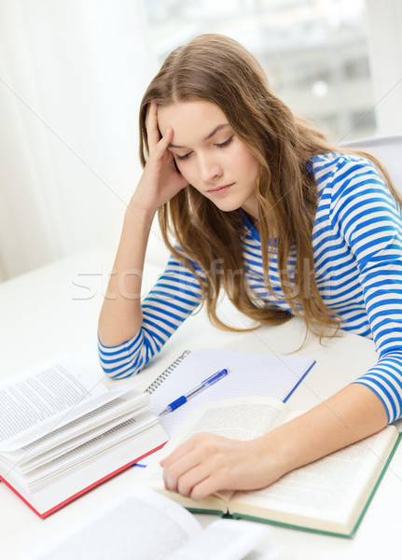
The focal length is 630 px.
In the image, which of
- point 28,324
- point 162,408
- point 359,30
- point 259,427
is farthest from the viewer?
point 359,30

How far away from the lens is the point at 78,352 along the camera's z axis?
1.28 metres

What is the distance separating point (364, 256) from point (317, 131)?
34 centimetres

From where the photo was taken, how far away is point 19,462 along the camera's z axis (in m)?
0.79

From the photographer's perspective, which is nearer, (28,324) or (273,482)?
(273,482)

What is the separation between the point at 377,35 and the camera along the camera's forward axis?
5.91ft

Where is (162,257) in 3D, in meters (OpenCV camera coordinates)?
(-0.13, -0.08, 2.17)

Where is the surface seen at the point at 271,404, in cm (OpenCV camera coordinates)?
(10, 17, 85)

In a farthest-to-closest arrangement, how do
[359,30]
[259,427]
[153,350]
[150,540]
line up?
[359,30]
[153,350]
[259,427]
[150,540]

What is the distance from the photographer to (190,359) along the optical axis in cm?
111

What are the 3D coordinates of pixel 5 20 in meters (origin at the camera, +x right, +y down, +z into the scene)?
(-0.73, -0.97, 2.33)

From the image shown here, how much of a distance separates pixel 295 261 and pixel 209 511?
57 centimetres

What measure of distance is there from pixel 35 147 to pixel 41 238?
387 mm

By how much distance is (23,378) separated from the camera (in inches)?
40.8

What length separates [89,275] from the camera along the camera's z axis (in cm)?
169

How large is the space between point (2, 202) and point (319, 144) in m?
1.83

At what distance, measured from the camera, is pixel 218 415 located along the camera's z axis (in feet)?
2.80

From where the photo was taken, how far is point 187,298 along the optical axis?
4.12ft

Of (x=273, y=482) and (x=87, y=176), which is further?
(x=87, y=176)

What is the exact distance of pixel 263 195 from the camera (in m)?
1.08

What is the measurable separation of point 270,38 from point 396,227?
1.50 metres

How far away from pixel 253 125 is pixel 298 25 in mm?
1353

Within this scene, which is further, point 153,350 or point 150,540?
point 153,350
